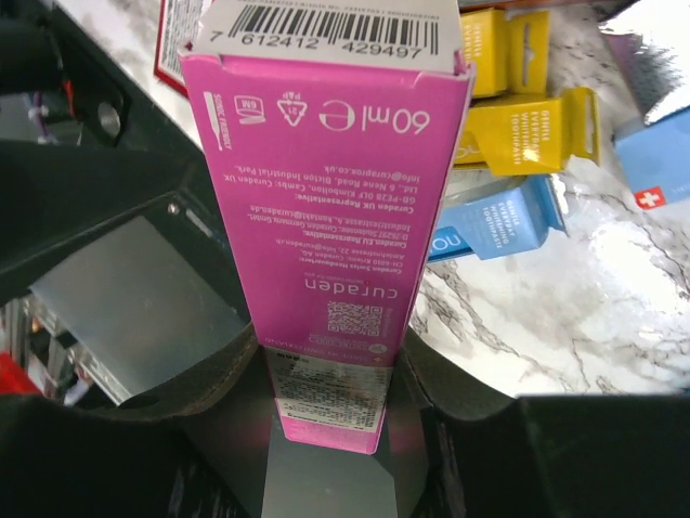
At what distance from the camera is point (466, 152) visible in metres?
0.236

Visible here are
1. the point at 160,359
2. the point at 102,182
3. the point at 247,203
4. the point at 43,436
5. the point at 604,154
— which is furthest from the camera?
the point at 160,359

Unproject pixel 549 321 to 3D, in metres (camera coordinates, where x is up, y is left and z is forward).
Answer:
(-0.041, -0.135, 0.278)

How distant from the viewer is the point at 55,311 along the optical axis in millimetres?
707

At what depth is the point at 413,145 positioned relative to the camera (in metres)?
0.055

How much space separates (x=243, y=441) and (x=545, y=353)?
0.261 meters

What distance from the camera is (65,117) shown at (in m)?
0.448

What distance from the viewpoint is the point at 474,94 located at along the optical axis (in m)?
0.210

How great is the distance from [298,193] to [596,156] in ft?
0.651

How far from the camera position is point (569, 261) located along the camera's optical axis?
255 mm

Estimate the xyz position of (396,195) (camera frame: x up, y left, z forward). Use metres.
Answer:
(0.009, -0.008, 0.062)

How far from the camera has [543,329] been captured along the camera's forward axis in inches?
11.14

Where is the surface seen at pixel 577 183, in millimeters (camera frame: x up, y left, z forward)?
(42, -130, 234)

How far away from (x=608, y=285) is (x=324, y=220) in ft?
0.799

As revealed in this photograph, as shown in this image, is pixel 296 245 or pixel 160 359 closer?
pixel 296 245

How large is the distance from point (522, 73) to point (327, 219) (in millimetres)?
194

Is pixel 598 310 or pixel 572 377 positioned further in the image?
pixel 572 377

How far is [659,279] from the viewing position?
0.769ft

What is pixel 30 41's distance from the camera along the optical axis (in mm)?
374

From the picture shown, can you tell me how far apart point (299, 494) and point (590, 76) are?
0.565 metres

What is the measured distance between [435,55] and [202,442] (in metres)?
0.061

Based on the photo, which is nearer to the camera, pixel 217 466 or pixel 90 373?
pixel 217 466

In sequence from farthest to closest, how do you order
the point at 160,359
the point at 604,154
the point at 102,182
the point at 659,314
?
the point at 160,359
the point at 659,314
the point at 604,154
the point at 102,182
